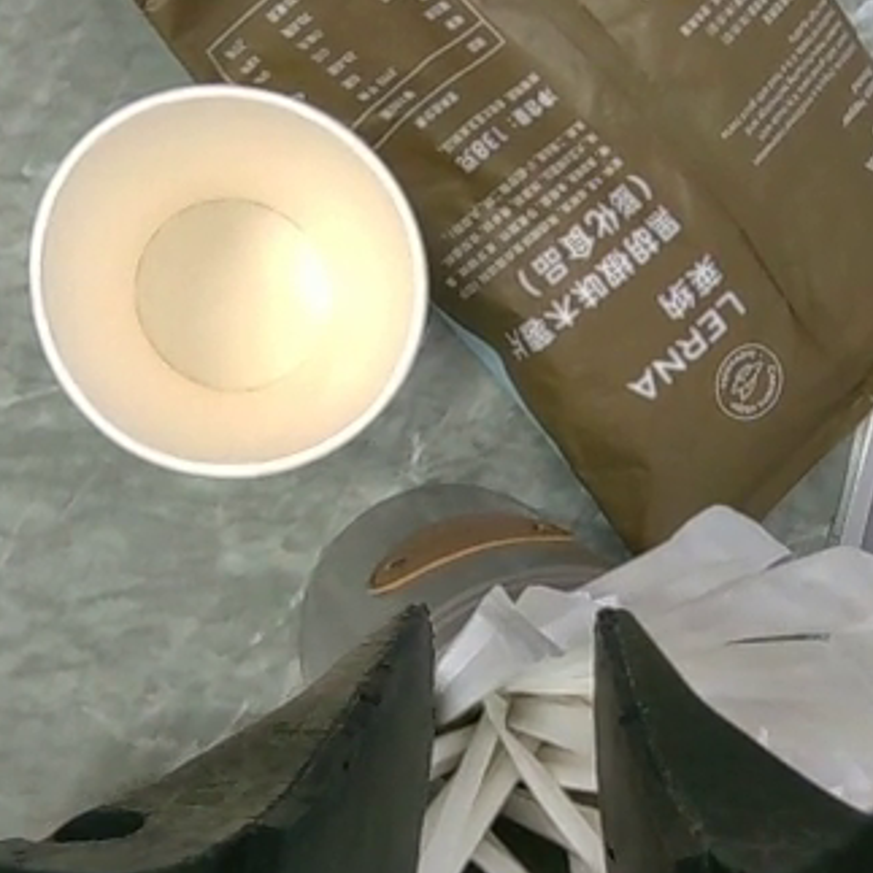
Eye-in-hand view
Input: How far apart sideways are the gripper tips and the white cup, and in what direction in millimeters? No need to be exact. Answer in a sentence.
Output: It comes to 97 millimetres to the left.
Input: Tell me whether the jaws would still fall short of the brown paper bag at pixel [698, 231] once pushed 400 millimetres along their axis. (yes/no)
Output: no
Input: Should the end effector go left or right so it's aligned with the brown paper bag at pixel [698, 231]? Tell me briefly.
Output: Right, no doubt.
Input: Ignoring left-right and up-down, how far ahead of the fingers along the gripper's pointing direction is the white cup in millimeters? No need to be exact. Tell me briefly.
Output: About 188 millimetres.
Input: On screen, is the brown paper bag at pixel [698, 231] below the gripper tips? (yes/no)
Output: No.
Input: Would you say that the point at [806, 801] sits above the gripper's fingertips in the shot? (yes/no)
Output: No.
